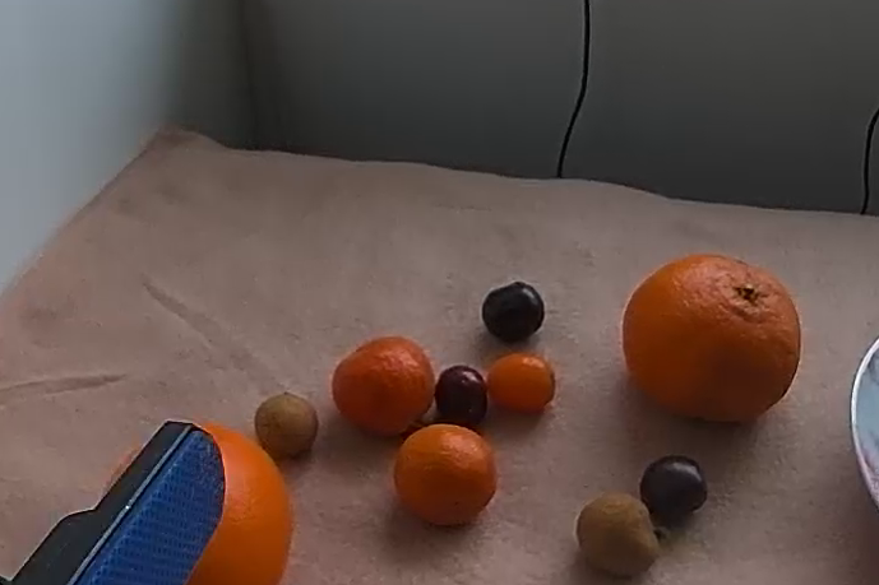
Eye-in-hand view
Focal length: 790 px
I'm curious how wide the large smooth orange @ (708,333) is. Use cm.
7.3 cm.
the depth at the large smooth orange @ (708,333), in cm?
29.5 cm.
